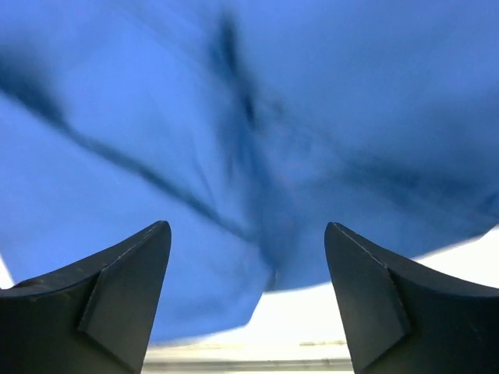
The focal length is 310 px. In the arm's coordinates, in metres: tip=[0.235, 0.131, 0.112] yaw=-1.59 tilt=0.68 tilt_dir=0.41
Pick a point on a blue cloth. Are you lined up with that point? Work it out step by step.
Blue cloth: at (246, 122)
Going straight down, the gripper lands at: (289, 174)
Error right in the picture ≈ -0.036 m
Error up in the picture ≈ 0.042 m
Picture right, in the arm's axes = (cos(yaw), sin(yaw)) = (cos(-1.59), sin(-1.59)) = (-0.019, -1.000)
Picture up, in the arm's axes = (-sin(yaw), cos(yaw)) = (1.000, -0.019)
Move = error right × picture right + error up × picture up = -0.036 × (-0.019, -1.000) + 0.042 × (1.000, -0.019) = (0.043, 0.035) m
New position = tip + move = (0.235, 0.131) + (0.043, 0.035) = (0.278, 0.166) m
Distance to move = √(0.043² + 0.035²) = 0.055 m
Lined up (within 0.02 m)? 0.055 ≥ 0.02, so no
